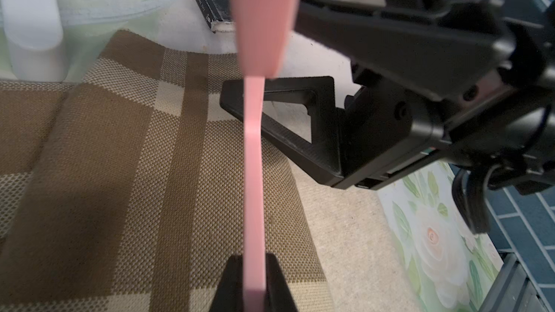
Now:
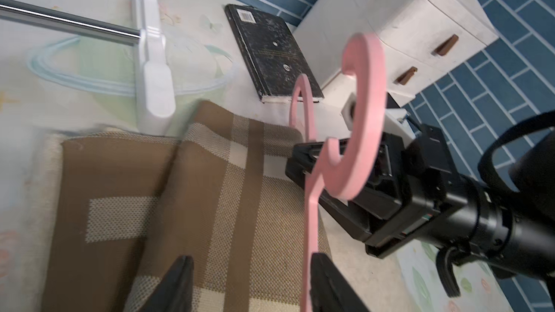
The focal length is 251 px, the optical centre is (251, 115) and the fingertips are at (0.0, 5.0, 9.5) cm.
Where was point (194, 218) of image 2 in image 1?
[94, 195]
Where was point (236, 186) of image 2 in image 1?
[166, 141]
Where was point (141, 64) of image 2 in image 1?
out of view
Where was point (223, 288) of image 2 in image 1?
[148, 286]
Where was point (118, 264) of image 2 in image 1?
out of view
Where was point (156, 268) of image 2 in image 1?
[8, 290]
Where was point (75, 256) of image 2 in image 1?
out of view
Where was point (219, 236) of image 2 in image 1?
[140, 214]
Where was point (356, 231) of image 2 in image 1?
[324, 175]
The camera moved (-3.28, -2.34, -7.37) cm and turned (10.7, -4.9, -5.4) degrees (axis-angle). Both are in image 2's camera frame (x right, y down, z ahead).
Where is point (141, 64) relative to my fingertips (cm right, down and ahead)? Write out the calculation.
Match in image 1: out of view, so can't triangulate
Depth by eye: about 28.3 cm
Right of the camera: about -12.5 cm
Down from the camera: about -5.4 cm
Offset = (right, down, depth) - fingertips = (-12.5, -5.4, 28.3) - (0.0, 5.0, 9.5) = (-12.5, -10.4, 18.8) cm
Between the fingers? no
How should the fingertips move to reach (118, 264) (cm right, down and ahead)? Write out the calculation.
Match in image 1: out of view, so can't triangulate
Depth by eye: about 19.7 cm
Right of the camera: about -10.4 cm
Down from the camera: about 10.9 cm
Offset = (right, down, depth) - fingertips = (-10.4, 10.9, 19.7) - (0.0, 5.0, 9.5) = (-10.4, 5.9, 10.2) cm
Between the fingers? no
